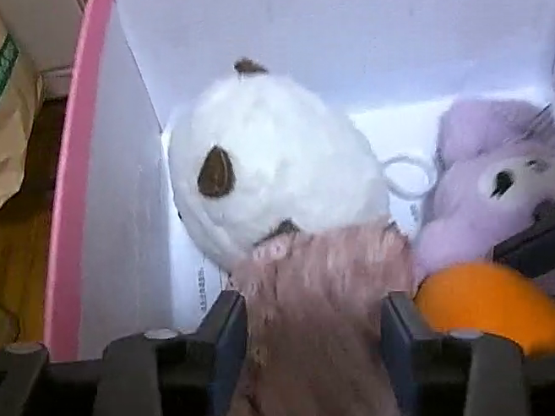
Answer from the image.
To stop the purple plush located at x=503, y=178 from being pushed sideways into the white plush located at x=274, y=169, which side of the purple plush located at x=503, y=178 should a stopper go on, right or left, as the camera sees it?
Left.
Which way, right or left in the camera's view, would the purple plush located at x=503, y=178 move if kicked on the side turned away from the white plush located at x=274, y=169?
Left.
